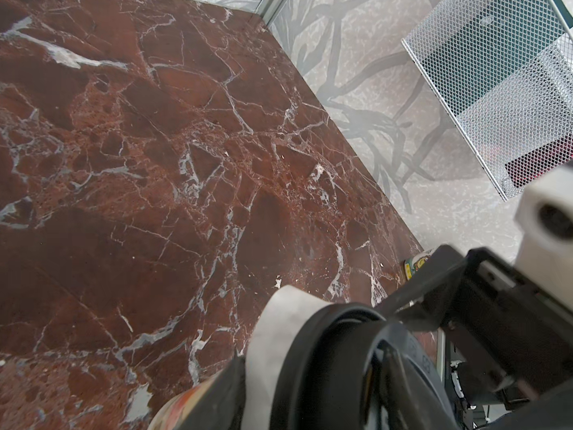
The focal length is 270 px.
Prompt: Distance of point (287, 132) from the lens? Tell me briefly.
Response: Relative to the camera, point (287, 132) sits at a depth of 0.473 metres.

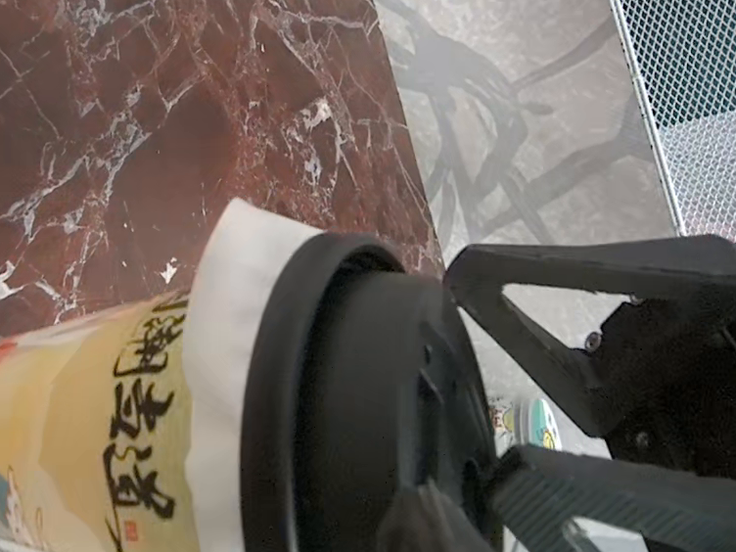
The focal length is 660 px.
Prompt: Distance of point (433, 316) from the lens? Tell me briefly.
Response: Relative to the camera, point (433, 316) sits at a depth of 0.139 metres.

